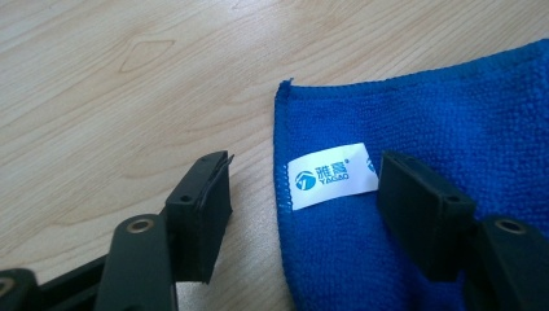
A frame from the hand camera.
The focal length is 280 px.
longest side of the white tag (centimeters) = 3.1
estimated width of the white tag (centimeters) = 1.7
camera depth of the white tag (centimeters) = 9.9
